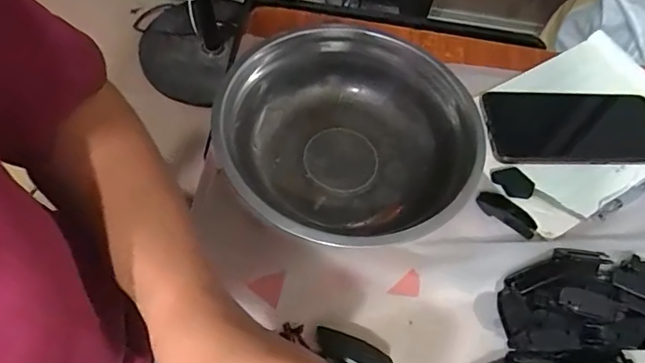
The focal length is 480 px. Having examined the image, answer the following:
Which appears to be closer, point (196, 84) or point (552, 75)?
point (552, 75)

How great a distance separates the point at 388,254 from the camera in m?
0.367

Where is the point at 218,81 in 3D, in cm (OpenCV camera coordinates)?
(-25.7, -24.5, 117.4)

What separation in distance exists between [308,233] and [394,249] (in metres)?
0.087

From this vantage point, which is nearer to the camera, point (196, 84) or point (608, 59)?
point (608, 59)

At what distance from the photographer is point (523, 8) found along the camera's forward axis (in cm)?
134.0

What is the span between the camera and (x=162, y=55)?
46.99 inches

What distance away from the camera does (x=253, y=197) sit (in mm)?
326

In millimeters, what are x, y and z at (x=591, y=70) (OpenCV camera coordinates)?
(264, -110, 468)

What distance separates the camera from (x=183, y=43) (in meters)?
1.195

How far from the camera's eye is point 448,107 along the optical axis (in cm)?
39.6

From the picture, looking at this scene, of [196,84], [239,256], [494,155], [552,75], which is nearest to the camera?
[239,256]

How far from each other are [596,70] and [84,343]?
489 mm

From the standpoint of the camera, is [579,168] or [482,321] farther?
[579,168]

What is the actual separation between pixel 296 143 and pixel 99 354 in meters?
0.232

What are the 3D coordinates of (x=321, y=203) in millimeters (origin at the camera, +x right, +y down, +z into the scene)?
(-1, 18, 394)

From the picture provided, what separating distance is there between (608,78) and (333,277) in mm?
341

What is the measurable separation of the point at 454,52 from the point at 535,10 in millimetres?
1000

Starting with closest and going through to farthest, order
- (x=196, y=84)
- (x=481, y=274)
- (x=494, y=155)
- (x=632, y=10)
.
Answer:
(x=481, y=274)
(x=494, y=155)
(x=632, y=10)
(x=196, y=84)

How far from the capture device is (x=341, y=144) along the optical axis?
16.79 inches

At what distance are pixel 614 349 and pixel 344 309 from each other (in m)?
0.188

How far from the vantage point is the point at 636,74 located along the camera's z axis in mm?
466

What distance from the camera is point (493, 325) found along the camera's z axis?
356 mm
